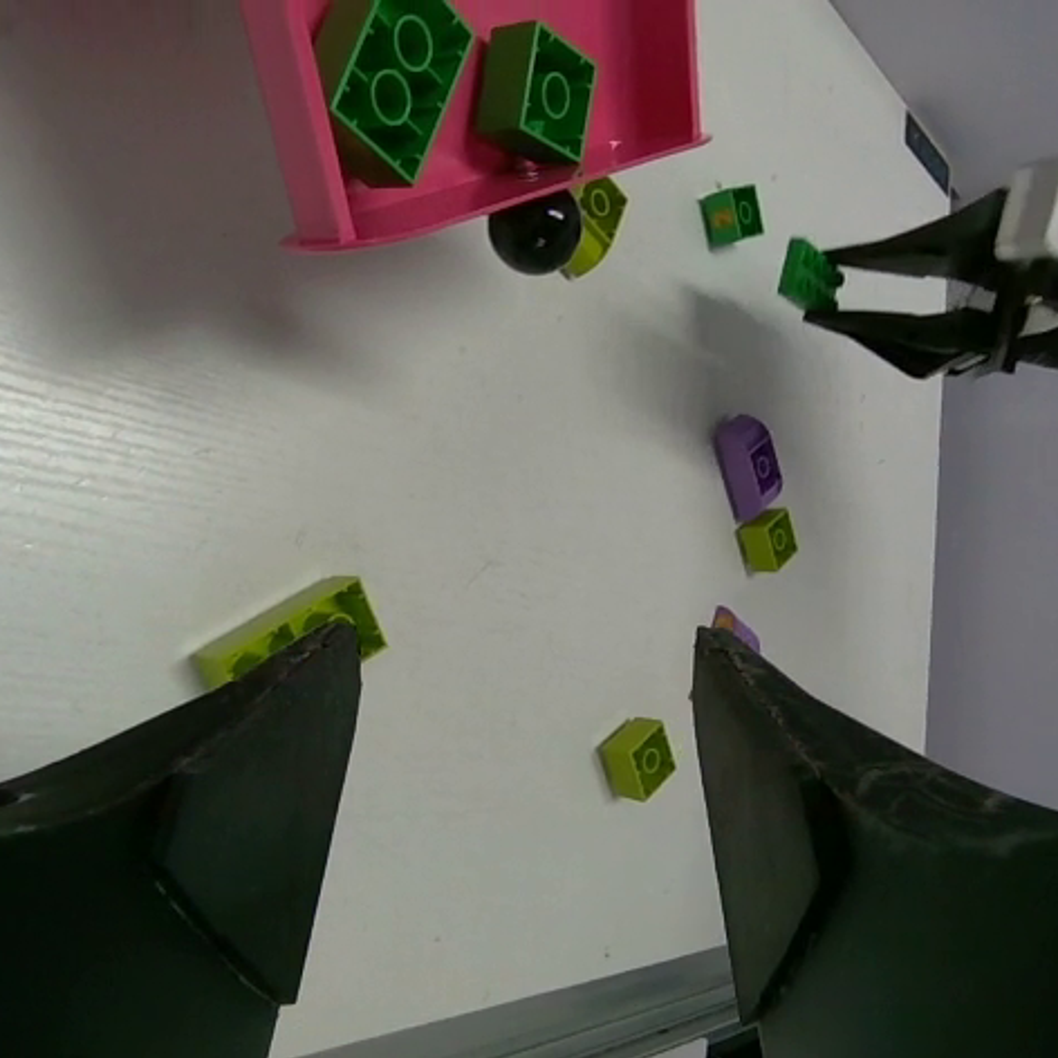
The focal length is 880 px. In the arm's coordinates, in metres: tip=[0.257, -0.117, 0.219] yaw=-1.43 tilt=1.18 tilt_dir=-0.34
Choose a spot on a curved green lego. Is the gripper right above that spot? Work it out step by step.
Curved green lego: pixel (335, 599)
Going straight down, the gripper lands at: (71, 629)
Gap right in the image ≈ 0.089 m
Gap up in the image ≈ 0.012 m
Image right, in the arm's axes = (cos(yaw), sin(yaw)) = (cos(-1.43), sin(-1.43)) = (0.140, -0.990)
Image up, in the arm's axes = (-sin(yaw), cos(yaw)) = (0.990, 0.140)
Move = gap right × image right + gap up × image up = 0.089 × (0.140, -0.990) + 0.012 × (0.990, 0.140) = (0.024, -0.086) m
New position = tip + move = (0.257, -0.117) + (0.024, -0.086) = (0.281, -0.203) m
Distance to move = √(0.024² + (-0.086)²) = 0.089 m
Lined up (within 0.02 m)? 0.089 ≥ 0.02, so no
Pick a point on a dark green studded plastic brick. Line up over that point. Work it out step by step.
Dark green studded plastic brick: pixel (539, 84)
Going straight down, the gripper lands at: (71, 629)
Gap right in the image ≈ 0.078 m
Gap up in the image ≈ 0.168 m
Image right, in the arm's axes = (cos(yaw), sin(yaw)) = (cos(-1.43), sin(-1.43)) = (0.140, -0.990)
Image up, in the arm's axes = (-sin(yaw), cos(yaw)) = (0.990, 0.140)
Move = gap right × image right + gap up × image up = 0.078 × (0.140, -0.990) + 0.168 × (0.990, 0.140) = (0.177, -0.054) m
New position = tip + move = (0.257, -0.117) + (0.177, -0.054) = (0.434, -0.171) m
Distance to move = √(0.177² + (-0.054)²) = 0.185 m
Already lined up (within 0.02 m)? 0.185 ≥ 0.02, so no
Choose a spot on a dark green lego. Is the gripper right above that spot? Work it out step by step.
Dark green lego: pixel (812, 281)
Going straight down, the gripper lands at: (71, 629)
Gap right in the image ≈ 0.349 m
Gap up in the image ≈ 0.195 m
Image right, in the arm's axes = (cos(yaw), sin(yaw)) = (cos(-1.43), sin(-1.43)) = (0.140, -0.990)
Image up, in the arm's axes = (-sin(yaw), cos(yaw)) = (0.990, 0.140)
Move = gap right × image right + gap up × image up = 0.349 × (0.140, -0.990) + 0.195 × (0.990, 0.140) = (0.242, -0.318) m
New position = tip + move = (0.257, -0.117) + (0.242, -0.318) = (0.499, -0.435) m
Distance to move = √(0.242² + (-0.318)²) = 0.400 m
Lined up (within 0.02 m)? 0.400 ≥ 0.02, so no
